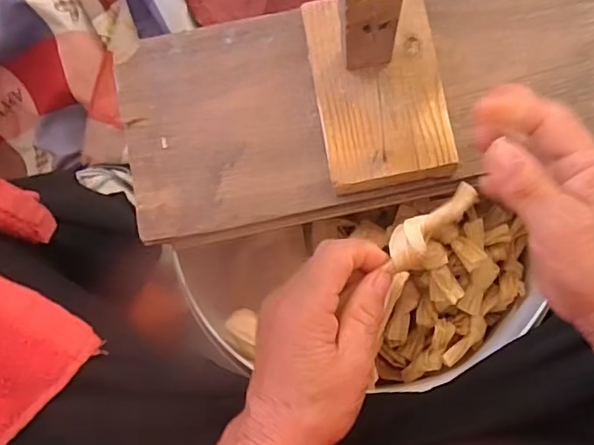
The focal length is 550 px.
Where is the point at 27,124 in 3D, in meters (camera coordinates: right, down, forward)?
(-0.319, -0.114, 0.721)

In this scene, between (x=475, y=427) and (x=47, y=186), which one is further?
(x=47, y=186)

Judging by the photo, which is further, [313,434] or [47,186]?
[47,186]

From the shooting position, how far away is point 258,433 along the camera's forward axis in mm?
277

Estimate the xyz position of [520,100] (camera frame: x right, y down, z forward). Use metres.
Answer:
(0.121, -0.066, 0.291)

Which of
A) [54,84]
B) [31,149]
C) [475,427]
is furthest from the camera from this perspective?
[31,149]

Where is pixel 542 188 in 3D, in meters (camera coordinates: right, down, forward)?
(0.124, -0.017, 0.267)

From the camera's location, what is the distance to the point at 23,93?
702 millimetres

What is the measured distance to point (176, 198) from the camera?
414 millimetres

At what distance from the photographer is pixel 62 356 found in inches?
12.69

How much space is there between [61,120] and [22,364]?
1.443 feet

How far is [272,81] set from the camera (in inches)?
16.78

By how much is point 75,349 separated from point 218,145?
175 millimetres

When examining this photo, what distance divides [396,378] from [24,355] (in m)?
0.31

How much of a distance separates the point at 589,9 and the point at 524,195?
0.23 metres

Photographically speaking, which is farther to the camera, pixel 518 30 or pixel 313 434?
pixel 518 30

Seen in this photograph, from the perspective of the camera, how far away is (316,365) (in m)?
0.27

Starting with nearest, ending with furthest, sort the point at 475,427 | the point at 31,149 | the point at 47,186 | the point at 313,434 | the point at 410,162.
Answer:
1. the point at 313,434
2. the point at 475,427
3. the point at 410,162
4. the point at 47,186
5. the point at 31,149

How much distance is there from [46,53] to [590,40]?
0.55 m

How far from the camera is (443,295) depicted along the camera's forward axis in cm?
42.9

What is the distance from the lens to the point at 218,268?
501 millimetres

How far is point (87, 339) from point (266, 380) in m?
0.12

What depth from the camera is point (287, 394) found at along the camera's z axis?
277 millimetres
